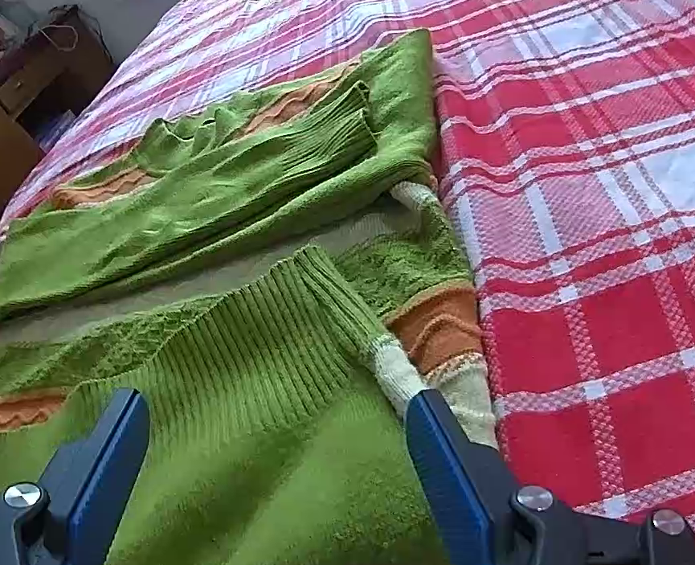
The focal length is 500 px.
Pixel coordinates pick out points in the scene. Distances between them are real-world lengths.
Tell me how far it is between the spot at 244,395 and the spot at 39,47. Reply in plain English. Just about 85.7 inches.
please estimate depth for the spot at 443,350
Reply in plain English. I'd estimate 6.6 inches.
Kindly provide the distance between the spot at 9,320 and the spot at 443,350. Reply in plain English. roughly 12.9 inches
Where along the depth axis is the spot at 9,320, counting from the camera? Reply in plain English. I'd say 12.6 inches.
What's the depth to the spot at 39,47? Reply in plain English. About 65.0 inches.
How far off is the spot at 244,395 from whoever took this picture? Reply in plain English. It's roughly 7.2 inches from the lens.
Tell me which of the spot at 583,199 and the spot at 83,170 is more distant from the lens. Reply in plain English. The more distant is the spot at 83,170.
